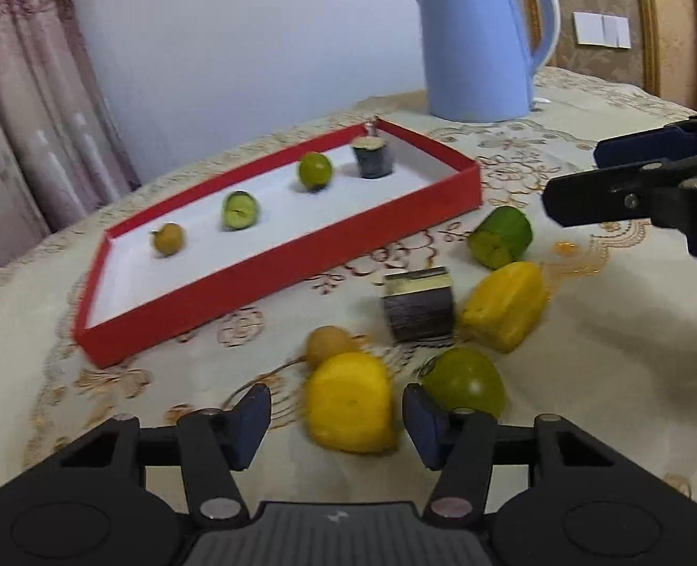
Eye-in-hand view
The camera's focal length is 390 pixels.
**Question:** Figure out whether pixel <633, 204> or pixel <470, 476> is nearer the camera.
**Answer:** Pixel <470, 476>.

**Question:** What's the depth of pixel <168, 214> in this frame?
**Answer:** 37.5 cm.

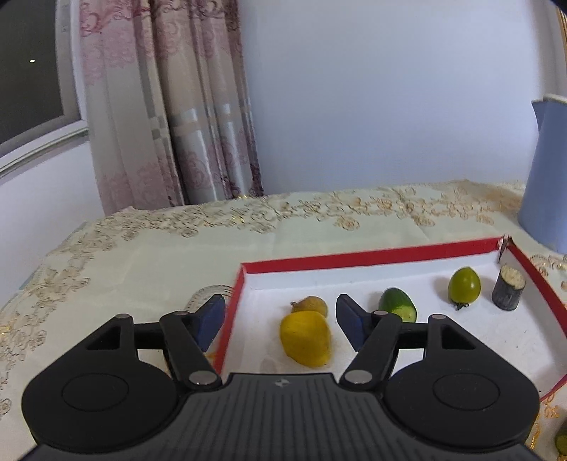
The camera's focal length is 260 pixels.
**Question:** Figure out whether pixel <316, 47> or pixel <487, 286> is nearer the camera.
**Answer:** Pixel <487, 286>.

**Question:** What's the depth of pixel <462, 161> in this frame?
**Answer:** 84.5 cm.

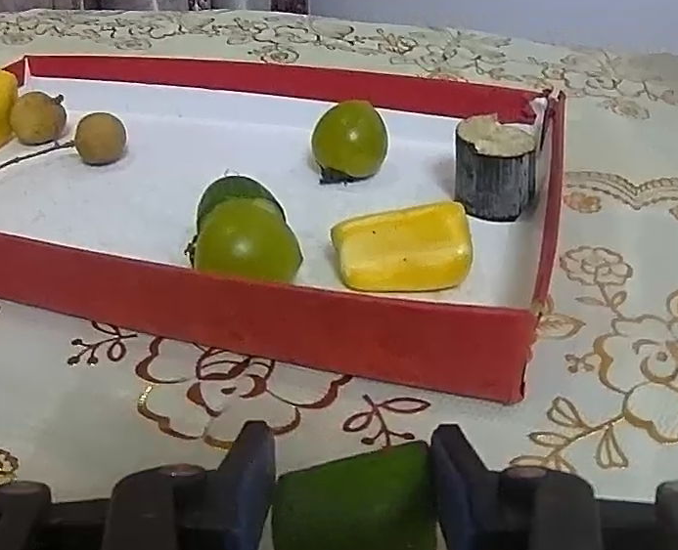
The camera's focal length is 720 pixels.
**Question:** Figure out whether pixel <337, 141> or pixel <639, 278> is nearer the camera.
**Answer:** Pixel <639, 278>.

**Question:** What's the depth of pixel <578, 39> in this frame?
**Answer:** 107.1 cm.

